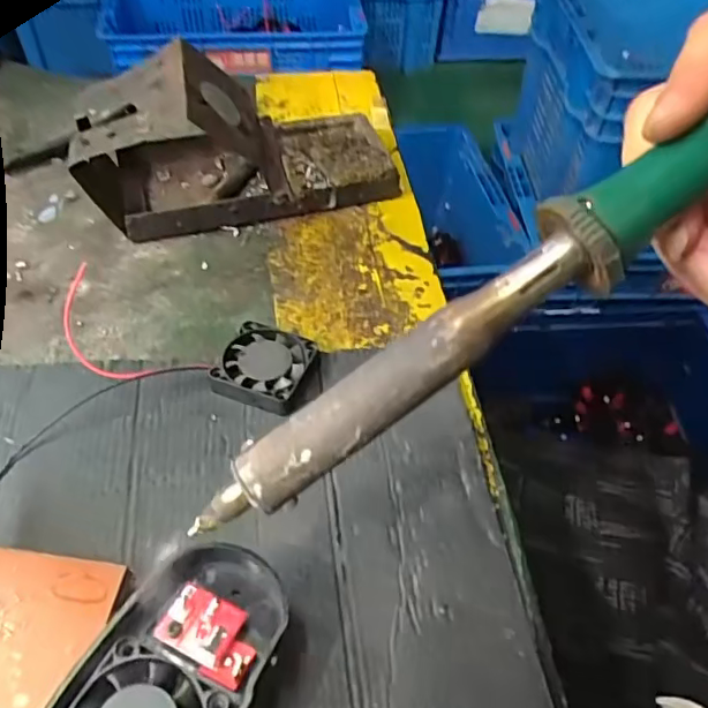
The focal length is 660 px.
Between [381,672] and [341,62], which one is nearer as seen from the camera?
[381,672]

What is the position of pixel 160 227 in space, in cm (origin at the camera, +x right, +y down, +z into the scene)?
(-10.8, -7.1, 36.7)

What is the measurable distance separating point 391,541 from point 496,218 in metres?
0.89

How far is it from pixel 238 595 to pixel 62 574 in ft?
0.20

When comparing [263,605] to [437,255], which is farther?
[437,255]

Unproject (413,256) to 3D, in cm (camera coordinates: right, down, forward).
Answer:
(3.3, -5.5, 36.9)

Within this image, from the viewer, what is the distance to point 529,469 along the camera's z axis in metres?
0.43

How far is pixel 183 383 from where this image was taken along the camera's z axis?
304 mm

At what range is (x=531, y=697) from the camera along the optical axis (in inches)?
8.87

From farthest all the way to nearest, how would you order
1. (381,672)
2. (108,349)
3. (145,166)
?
(145,166) → (108,349) → (381,672)

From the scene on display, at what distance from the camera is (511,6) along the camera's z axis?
1.82m

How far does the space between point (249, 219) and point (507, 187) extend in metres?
0.82

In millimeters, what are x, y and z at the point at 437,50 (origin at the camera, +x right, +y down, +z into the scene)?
(250, -907, 1957)

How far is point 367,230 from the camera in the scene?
0.38 m

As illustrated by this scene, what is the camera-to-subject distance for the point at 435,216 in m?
1.26

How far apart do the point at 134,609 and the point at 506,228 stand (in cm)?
97.2

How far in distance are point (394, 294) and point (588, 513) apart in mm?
188

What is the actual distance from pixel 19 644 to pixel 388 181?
29.5 cm

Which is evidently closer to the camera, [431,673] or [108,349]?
[431,673]

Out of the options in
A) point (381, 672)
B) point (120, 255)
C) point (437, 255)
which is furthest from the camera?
point (437, 255)

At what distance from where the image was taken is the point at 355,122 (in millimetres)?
422

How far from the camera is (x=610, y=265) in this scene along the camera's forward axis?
0.610 ft

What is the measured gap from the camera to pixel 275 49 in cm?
142.6
